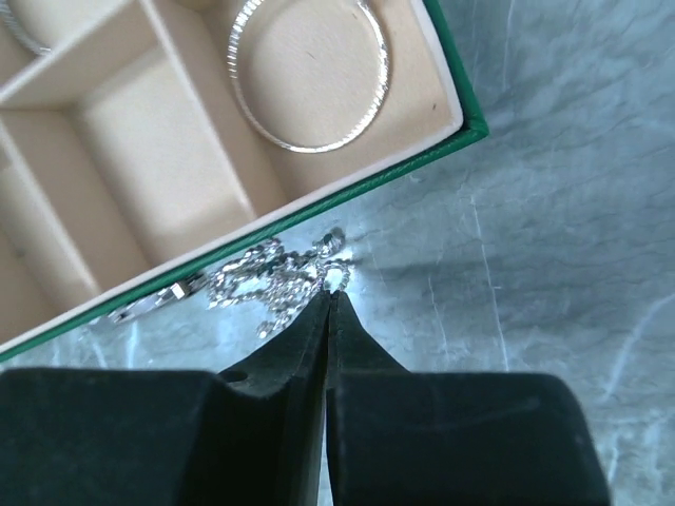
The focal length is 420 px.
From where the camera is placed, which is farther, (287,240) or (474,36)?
(287,240)

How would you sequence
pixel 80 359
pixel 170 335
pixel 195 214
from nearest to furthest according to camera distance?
pixel 195 214, pixel 170 335, pixel 80 359

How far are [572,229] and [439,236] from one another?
4.7 centimetres

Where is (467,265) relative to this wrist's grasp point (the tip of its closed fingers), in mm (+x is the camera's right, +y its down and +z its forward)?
(53, -13, 12)

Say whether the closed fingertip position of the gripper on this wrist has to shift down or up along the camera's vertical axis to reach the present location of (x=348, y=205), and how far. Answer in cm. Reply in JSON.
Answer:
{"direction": "up", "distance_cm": 3.7}

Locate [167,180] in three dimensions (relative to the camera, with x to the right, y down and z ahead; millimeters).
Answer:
(-79, -31, 183)

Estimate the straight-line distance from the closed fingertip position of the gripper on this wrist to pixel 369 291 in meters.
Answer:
0.03

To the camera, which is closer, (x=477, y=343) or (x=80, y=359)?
(x=477, y=343)

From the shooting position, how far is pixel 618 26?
0.422ft

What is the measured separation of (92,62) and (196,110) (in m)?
0.06

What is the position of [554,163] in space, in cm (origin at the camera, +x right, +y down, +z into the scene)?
(7.3, -3.0, 14.4)

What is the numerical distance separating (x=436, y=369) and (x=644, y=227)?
9.5 centimetres

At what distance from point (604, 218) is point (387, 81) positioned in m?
0.09

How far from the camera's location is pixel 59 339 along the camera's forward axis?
0.23m

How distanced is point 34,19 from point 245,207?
13.1 cm

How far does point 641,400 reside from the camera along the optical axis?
159mm

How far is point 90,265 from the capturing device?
164 millimetres

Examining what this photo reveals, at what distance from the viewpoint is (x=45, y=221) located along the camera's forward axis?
207 mm

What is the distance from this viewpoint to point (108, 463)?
0.03 meters

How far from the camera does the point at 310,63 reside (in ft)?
0.51

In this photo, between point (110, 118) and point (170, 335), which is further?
point (170, 335)

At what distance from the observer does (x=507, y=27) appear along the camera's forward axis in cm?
13.6

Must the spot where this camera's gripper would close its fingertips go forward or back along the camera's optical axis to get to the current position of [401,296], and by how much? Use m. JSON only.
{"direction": "forward", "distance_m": 0.022}

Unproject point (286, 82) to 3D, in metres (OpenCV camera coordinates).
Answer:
(-0.023, -0.064, 0.158)

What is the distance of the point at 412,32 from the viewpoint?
0.469ft

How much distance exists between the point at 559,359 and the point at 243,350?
0.14 m

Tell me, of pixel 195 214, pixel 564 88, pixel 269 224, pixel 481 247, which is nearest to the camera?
pixel 269 224
